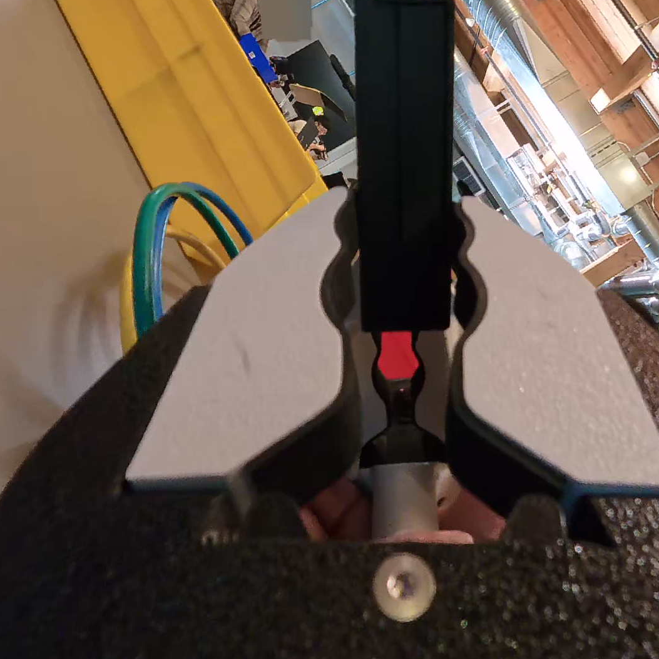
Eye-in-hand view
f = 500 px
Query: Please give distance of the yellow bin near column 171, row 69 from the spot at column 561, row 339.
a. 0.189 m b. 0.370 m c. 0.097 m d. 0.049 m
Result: b
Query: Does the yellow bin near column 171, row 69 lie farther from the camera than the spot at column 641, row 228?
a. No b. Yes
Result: a
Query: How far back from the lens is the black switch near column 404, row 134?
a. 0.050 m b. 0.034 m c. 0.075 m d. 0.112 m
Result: d
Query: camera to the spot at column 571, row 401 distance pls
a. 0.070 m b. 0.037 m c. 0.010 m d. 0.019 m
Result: a
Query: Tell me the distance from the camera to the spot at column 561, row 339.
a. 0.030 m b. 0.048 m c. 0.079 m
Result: c
